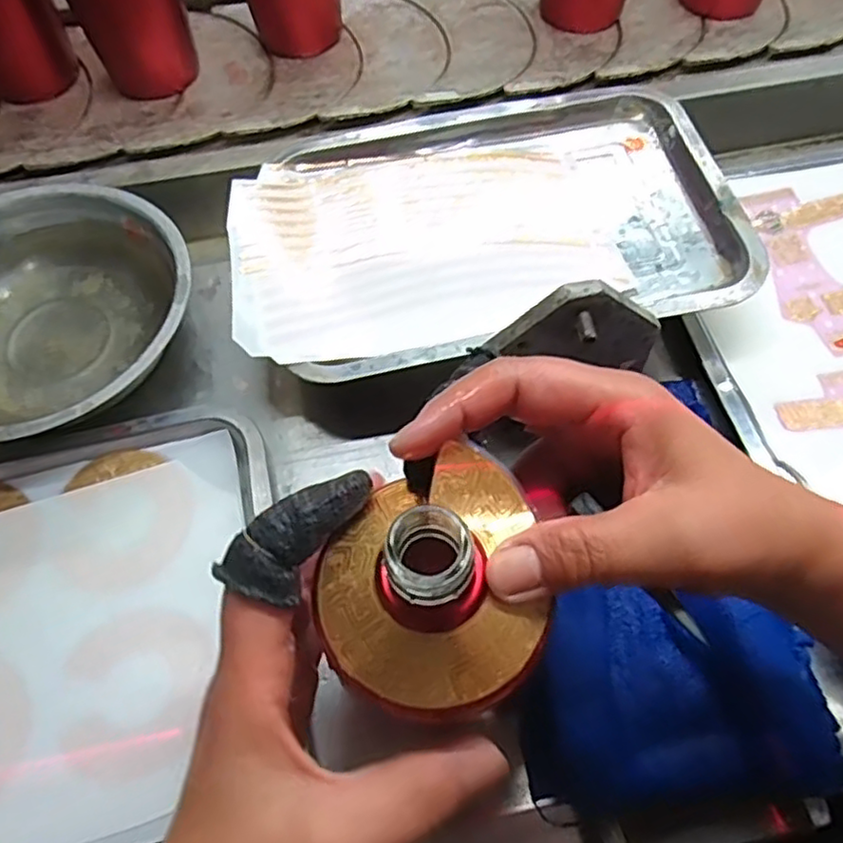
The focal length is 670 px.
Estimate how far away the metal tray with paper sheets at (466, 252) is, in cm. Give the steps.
Opposite edges: (231, 290), (734, 191)
Physical span ≈ 34.0 cm
Span in pixels = √((734 - 231)² + (290 - 191)²) = 513 px
Depth = focal length · physical span / span in pixels = 670 · 34.0 / 513 = 44.4 cm
